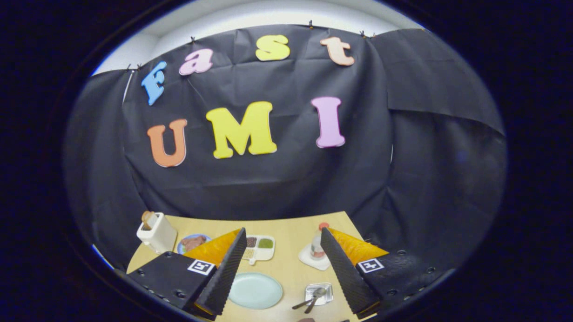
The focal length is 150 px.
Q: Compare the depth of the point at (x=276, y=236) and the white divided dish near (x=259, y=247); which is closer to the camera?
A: white divided dish near (x=259, y=247)
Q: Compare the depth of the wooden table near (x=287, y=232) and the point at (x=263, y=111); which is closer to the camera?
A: wooden table near (x=287, y=232)
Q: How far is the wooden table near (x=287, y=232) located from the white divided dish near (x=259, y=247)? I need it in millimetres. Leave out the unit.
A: 163
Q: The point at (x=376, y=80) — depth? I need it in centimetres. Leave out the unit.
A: 68.3
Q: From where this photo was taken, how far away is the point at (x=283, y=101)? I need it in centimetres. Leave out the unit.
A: 73.1
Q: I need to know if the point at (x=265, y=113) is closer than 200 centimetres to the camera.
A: yes
